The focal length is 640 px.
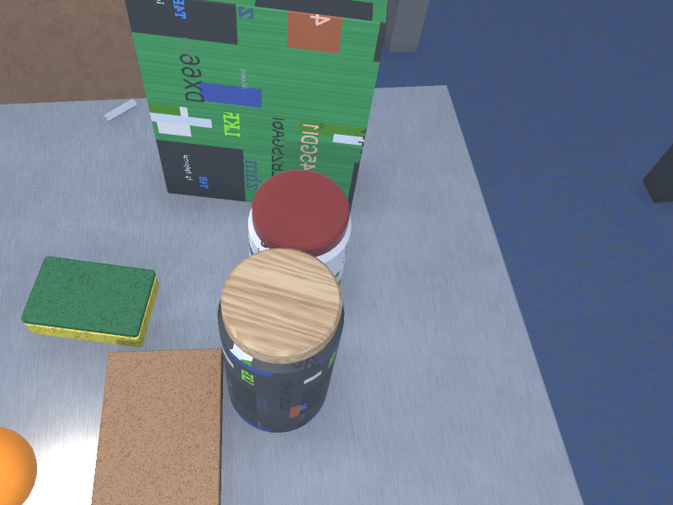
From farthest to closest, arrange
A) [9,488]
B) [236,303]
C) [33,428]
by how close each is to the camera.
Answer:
[33,428] → [9,488] → [236,303]

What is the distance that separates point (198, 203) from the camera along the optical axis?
56.9cm

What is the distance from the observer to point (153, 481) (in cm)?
42.6

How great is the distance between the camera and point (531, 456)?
479 mm

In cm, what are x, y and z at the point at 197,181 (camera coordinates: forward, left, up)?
(55.3, 12.1, 6.2)

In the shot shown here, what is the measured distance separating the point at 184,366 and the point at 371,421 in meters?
0.145

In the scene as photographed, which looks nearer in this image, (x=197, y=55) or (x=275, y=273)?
(x=275, y=273)

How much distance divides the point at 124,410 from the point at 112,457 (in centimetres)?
3.3

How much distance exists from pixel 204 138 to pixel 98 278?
5.37 inches

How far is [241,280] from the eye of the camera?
36.6 centimetres

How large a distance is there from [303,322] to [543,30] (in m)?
1.853

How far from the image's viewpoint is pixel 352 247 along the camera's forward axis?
0.560m

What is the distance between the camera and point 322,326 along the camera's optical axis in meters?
0.356

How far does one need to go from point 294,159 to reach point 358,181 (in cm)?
9.8

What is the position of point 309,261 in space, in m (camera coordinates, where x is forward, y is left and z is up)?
(0.377, 0.016, -0.005)

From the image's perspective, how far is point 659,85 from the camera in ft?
6.102

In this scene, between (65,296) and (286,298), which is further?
(65,296)

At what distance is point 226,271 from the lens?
0.536 m

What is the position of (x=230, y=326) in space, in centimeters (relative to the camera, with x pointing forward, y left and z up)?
(35.1, 5.8, -4.1)

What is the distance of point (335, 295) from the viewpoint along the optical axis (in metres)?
0.366

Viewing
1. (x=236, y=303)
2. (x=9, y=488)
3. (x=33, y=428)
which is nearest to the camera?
(x=236, y=303)

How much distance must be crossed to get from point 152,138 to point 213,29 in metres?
0.215
